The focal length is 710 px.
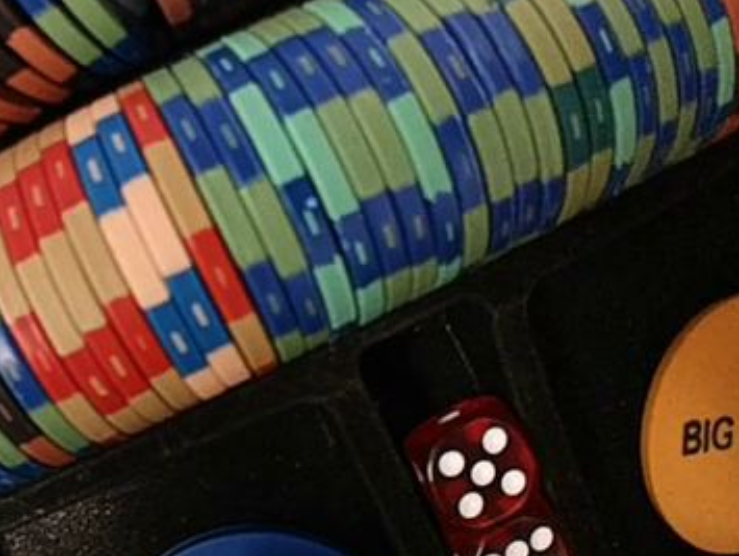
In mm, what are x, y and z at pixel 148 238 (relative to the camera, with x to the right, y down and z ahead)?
(-22, -4, 67)

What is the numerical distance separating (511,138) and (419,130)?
0.010m

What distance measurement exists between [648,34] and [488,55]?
21 mm

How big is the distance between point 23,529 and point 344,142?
0.277 ft

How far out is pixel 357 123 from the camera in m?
0.070

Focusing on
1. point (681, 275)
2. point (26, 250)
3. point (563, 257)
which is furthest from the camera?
point (681, 275)

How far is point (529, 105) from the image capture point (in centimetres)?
7.3

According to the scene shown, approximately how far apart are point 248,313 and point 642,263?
0.074 m

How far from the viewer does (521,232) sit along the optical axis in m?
0.083

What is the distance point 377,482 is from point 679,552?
0.065 metres

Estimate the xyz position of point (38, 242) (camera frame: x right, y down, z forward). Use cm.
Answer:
(-3.3, -0.4, 6.6)

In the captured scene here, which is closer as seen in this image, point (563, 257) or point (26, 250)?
point (26, 250)

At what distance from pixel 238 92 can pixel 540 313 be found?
0.212 feet

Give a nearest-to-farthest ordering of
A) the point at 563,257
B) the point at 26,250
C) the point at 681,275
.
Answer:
the point at 26,250 < the point at 563,257 < the point at 681,275

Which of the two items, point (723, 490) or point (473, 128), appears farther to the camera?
point (723, 490)

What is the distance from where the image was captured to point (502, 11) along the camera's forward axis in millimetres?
73

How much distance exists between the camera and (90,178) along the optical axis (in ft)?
0.222

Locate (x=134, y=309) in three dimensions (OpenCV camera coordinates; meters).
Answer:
(-0.023, 0.003, 0.068)

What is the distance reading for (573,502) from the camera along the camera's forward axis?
0.338ft

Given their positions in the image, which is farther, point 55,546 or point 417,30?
point 55,546

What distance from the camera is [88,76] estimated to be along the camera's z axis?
83mm

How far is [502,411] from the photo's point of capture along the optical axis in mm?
101

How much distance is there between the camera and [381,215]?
0.072m
